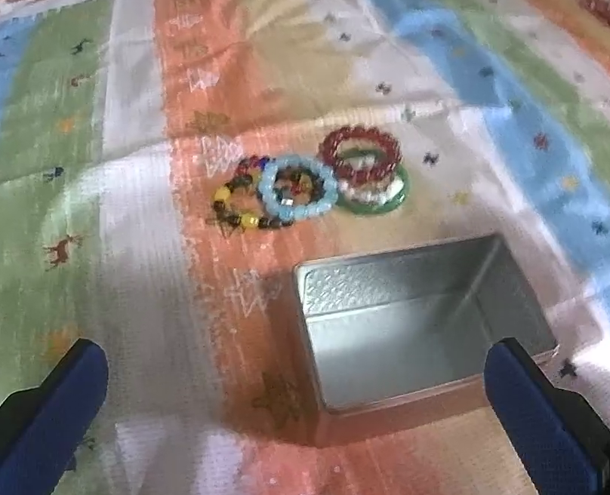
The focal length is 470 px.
Q: How much distance separates the camera from pixel (186, 261)?
a: 130 mm
b: 208 mm
c: 332 mm
A: c
Q: please estimate depth for pixel (508, 148)
a: 855 mm
b: 224 mm
c: 438 mm
A: c
Q: Which is closest to the camera between pixel (253, 201) and pixel (106, 444)?
a: pixel (253, 201)
b: pixel (106, 444)
A: b
Q: At what distance from the camera does pixel (492, 313) appear?
a: 298 mm
b: 486 mm
c: 1292 mm
d: 793 mm
A: a
Q: Find the distance between pixel (80, 85) and the camera.
a: 62 mm
b: 233 mm
c: 453 mm
d: 120 mm
A: c
Q: distance camera pixel (59, 312)
a: 297 mm
b: 568 mm
A: a
